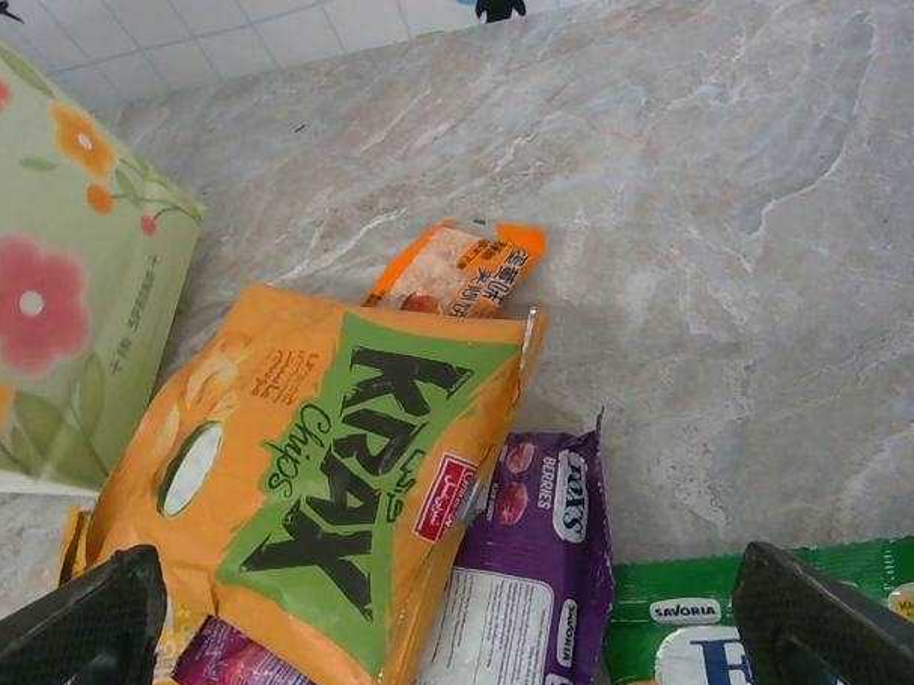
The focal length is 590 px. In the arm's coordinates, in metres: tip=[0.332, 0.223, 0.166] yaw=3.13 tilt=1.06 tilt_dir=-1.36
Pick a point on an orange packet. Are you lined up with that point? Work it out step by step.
Orange packet: pixel (453, 271)
Spot straight below the gripper: (591, 660)
Error right in the picture ≈ -0.048 m
Error up in the picture ≈ 0.187 m
Picture right, in the arm's axes = (cos(yaw), sin(yaw)) = (cos(3.13), sin(3.13)) = (-1.000, 0.012)
Picture up, in the arm's axes = (-sin(yaw), cos(yaw)) = (-0.012, -1.000)
Move = error right * picture right + error up * picture up = -0.048 * (-1.000, 0.012) + 0.187 * (-0.012, -1.000) = (0.046, -0.188) m
Target = tip + move = (0.332, 0.223) + (0.046, -0.188) = (0.378, 0.035) m
Length of the move = sqrt(0.046^2 + (-0.188)^2) = 0.194 m
Lined up (within 0.02 m)? 0.194 >= 0.02, so no
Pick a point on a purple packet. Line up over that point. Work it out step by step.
Purple packet: pixel (514, 643)
Spot straight below the gripper: (591, 660)
Error right in the picture ≈ -0.024 m
Error up in the picture ≈ 0.006 m
Picture right, in the arm's axes = (cos(yaw), sin(yaw)) = (cos(3.13), sin(3.13)) = (-1.000, 0.012)
Picture up, in the arm's axes = (-sin(yaw), cos(yaw)) = (-0.012, -1.000)
Move = error right * picture right + error up * picture up = -0.024 * (-1.000, 0.012) + 0.006 * (-0.012, -1.000) = (0.024, -0.006) m
Target = tip + move = (0.332, 0.223) + (0.024, -0.006) = (0.356, 0.217) m
Length of the move = sqrt(0.024^2 + (-0.006)^2) = 0.025 m
Lined up before moving (within 0.02 m)? 0.025 >= 0.02, so no
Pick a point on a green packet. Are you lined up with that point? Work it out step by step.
Green packet: pixel (678, 666)
Spot straight below the gripper: (591, 660)
Error right in the picture ≈ 0.027 m
Error up in the picture ≈ -0.002 m
Picture right, in the arm's axes = (cos(yaw), sin(yaw)) = (cos(3.13), sin(3.13)) = (-1.000, 0.012)
Picture up, in the arm's axes = (-sin(yaw), cos(yaw)) = (-0.012, -1.000)
Move = error right * picture right + error up * picture up = 0.027 * (-1.000, 0.012) + (-0.002) * (-0.012, -1.000) = (-0.027, 0.002) m
Target = tip + move = (0.332, 0.223) + (-0.027, 0.002) = (0.305, 0.225) m
Length of the move = sqrt((-0.027)^2 + 0.002^2) = 0.027 m
Lined up (within 0.02 m)? 0.027 >= 0.02, so no
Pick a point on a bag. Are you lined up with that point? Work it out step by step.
Bag: pixel (297, 473)
Spot straight below the gripper: (591, 660)
Error right in the picture ≈ -0.096 m
Error up in the picture ≈ 0.064 m
Picture right, in the arm's axes = (cos(yaw), sin(yaw)) = (cos(3.13), sin(3.13)) = (-1.000, 0.012)
Picture up, in the arm's axes = (-sin(yaw), cos(yaw)) = (-0.012, -1.000)
Move = error right * picture right + error up * picture up = -0.096 * (-1.000, 0.012) + 0.064 * (-0.012, -1.000) = (0.095, -0.065) m
Target = tip + move = (0.332, 0.223) + (0.095, -0.065) = (0.427, 0.158) m
Length of the move = sqrt(0.095^2 + (-0.065)^2) = 0.115 m
Lined up (within 0.02 m)? 0.115 >= 0.02, so no
